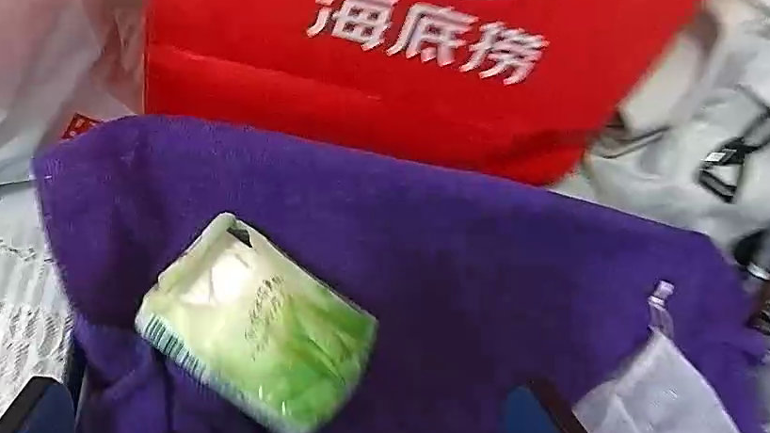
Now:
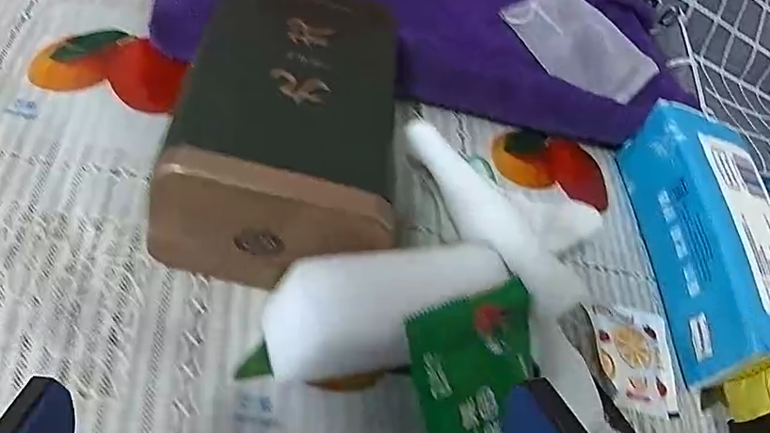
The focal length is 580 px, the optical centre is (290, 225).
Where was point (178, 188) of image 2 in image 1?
out of view
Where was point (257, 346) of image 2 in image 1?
out of view
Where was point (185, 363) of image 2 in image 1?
out of view
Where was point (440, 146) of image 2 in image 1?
out of view
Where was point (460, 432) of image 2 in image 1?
out of view
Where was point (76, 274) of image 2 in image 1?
out of view
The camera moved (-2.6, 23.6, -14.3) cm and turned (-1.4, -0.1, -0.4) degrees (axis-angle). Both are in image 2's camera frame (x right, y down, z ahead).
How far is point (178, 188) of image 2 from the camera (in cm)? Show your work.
Match in image 1: out of view, so can't triangulate
Estimated depth ≈ 18.1 cm
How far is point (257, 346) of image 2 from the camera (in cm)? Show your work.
Match in image 1: out of view, so can't triangulate
Estimated depth ≈ 21.4 cm
